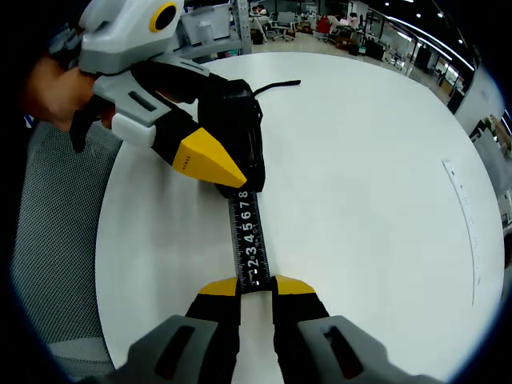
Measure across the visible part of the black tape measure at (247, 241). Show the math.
Real span ≈ 2.3 cm
Opposite edges: (233, 244), (263, 238)
Apparent span = √((263 - 233)² + (244 - 238)²) = 31 px
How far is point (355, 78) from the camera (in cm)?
27.4
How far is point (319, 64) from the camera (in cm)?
30.5
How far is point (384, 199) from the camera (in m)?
0.145
